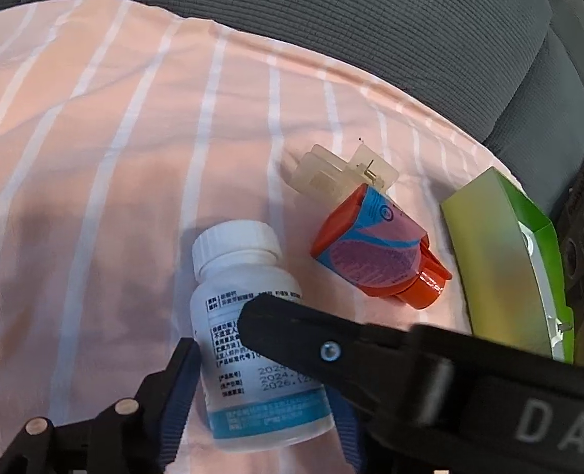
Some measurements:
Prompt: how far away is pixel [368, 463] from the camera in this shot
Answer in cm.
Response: roughly 6.1 centimeters

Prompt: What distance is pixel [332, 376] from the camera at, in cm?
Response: roughly 7.0 centimeters

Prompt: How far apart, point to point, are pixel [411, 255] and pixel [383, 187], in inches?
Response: roughly 2.3 inches

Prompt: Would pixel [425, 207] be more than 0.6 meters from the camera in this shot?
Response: nope

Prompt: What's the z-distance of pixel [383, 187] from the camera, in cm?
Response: roughly 20.6 centimeters

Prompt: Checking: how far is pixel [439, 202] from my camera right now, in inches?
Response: roughly 11.7 inches

